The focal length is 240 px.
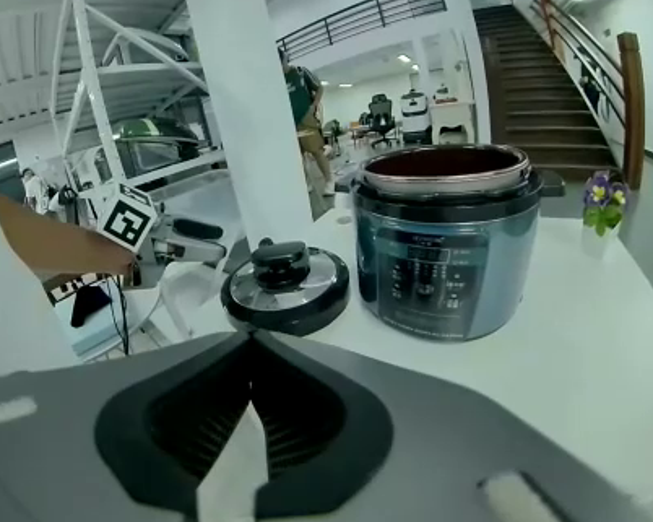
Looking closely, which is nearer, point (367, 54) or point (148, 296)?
point (148, 296)

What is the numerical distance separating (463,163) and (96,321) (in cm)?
92.1

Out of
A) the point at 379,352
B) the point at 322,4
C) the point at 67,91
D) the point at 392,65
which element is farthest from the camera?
the point at 392,65

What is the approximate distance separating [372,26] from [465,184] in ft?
22.986

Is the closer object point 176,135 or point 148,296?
point 148,296

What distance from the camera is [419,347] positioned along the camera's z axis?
0.345 meters

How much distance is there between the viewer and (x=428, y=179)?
239 millimetres

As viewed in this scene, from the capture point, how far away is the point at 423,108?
4.633m

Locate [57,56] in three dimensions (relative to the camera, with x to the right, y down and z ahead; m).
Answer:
(-1.350, -1.045, 0.489)

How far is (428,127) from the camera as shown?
4.745m

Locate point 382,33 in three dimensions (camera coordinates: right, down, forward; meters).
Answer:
(1.706, -5.210, 4.485)

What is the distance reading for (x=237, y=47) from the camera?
0.677 m

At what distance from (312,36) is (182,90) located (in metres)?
6.377

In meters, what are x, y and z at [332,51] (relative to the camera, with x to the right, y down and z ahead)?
(0.468, -5.327, 5.086)

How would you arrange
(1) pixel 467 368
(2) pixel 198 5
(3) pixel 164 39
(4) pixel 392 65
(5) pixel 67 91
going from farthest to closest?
1. (4) pixel 392 65
2. (5) pixel 67 91
3. (3) pixel 164 39
4. (2) pixel 198 5
5. (1) pixel 467 368

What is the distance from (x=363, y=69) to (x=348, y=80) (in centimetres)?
70.7

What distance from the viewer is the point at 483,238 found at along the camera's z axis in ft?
0.753

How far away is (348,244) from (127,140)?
870mm

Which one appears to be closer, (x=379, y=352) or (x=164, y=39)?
(x=379, y=352)

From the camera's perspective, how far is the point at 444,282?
259 mm

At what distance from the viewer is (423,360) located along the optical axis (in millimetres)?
326

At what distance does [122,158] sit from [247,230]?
62.3cm

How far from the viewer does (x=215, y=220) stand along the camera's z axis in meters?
1.060
